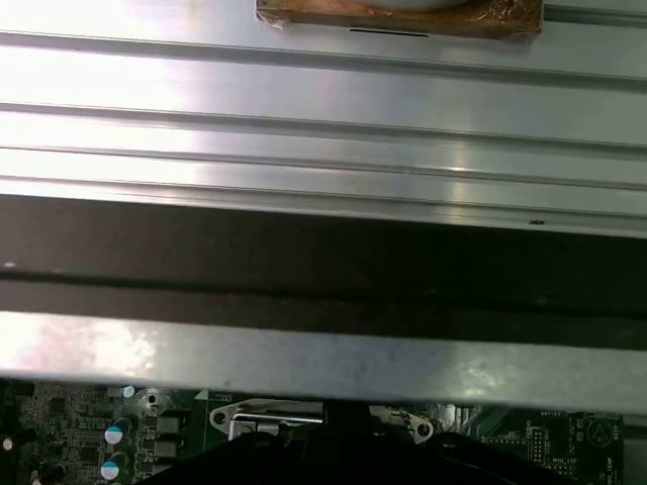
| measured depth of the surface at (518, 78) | 9 inches |
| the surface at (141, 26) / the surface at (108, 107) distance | 2 inches |
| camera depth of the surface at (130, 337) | 5 inches |
